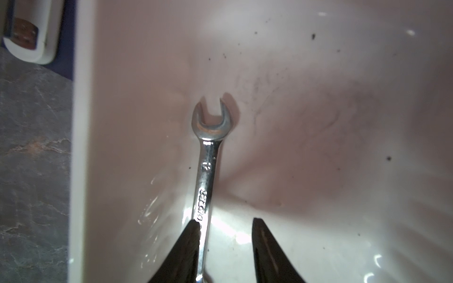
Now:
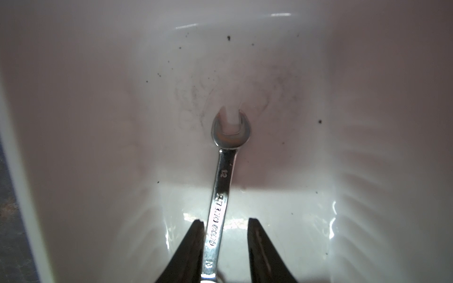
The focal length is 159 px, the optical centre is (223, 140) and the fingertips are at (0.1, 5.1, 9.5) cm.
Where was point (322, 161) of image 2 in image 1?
[379, 204]
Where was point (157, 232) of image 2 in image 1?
[174, 220]
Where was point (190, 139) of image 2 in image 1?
[237, 134]
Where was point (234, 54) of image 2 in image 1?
[314, 56]
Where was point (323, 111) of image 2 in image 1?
[395, 148]
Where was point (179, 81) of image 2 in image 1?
[245, 68]
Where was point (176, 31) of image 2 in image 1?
[258, 14]
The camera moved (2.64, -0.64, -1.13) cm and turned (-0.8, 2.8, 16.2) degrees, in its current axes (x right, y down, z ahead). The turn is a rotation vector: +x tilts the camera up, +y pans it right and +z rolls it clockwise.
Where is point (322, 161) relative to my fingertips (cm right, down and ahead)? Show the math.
Match in image 1: (379, 204)
Lens distortion: small
Without the rotation = (379, 204) rotated by (0.8, -2.8, -16.2) degrees = (375, 156)
Shift in x = 375 − 322 = 53 px
Pixels from centre = 375 − 223 = 152 px
Depth = (focal length × move right − pixels from centre × move ahead) / shift = (159 × 2.64 − 152 × (-1.13)) / 53 = (419.76 − (-171.76)) / 53 = 591.52 / 53 = 11.2 cm
Right of the camera = (x − centre x) × depth / focal length = (322 − 223) × 11.2 / 159 = 7.0 cm
Down from the camera = (y − centre y) × depth / focal length = (161 − 140) × 11.2 / 159 = 1.5 cm
Offset = (right, down, depth) − fingertips = (7.0, 1.5, 11.2) − (0.1, 5.1, 9.5) = (6.9, -3.6, 1.7) cm
Between the fingers? no
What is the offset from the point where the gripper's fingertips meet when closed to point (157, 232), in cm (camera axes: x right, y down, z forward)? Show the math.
Match in image 1: (174, 220)
Lens distortion: small
Without the rotation = (174, 220) rotated by (0.8, -2.8, -16.2) degrees = (190, 230)
Shift in x = 190 − 157 = 33 px
Pixels from centre = 190 − 223 = -33 px
Depth = (focal length × move right − pixels from centre × move ahead) / shift = (159 × 2.64 − (-33) × (-1.13)) / 33 = (419.76 − 37.29) / 33 = 382.47 / 33 = 11.6 cm
Right of the camera ≈ -4.8 cm
Down from the camera ≈ 6.3 cm
Offset = (right, down, depth) − fingertips = (-4.8, 6.3, 11.6) − (0.1, 5.1, 9.5) = (-4.9, 1.2, 2.1) cm
Between the fingers? no
